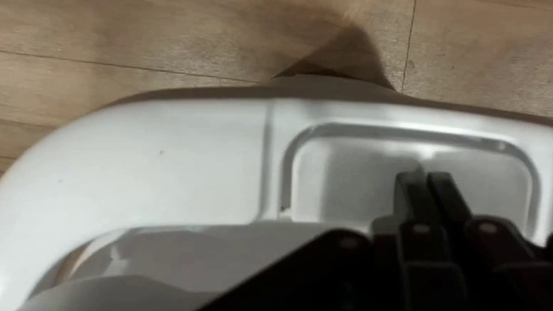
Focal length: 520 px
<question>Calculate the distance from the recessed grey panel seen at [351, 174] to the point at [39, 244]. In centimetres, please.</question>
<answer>10.3 centimetres.</answer>
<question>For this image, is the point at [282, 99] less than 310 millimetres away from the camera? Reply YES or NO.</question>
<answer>YES.</answer>
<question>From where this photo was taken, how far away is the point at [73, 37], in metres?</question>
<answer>0.749 metres.</answer>
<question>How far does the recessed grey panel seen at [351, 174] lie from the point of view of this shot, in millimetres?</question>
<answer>170 millimetres.</answer>
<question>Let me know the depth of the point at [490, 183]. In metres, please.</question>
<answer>0.169 metres.</answer>
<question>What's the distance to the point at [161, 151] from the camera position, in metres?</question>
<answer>0.170 metres.</answer>
